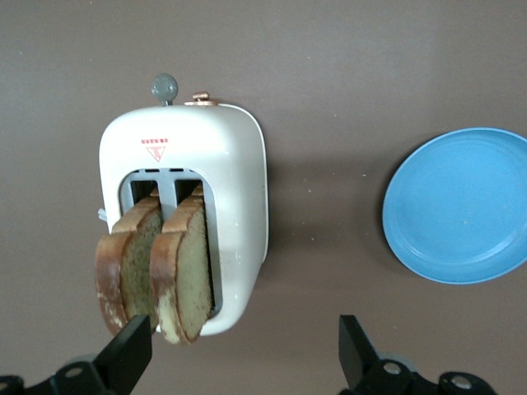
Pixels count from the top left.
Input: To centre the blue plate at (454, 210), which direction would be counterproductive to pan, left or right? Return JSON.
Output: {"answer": "left"}
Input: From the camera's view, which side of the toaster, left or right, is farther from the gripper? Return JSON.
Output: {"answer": "left"}
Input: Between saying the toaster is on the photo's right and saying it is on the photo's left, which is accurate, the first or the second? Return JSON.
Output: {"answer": "the second"}
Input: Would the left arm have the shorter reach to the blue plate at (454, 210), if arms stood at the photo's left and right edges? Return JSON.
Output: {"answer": "no"}
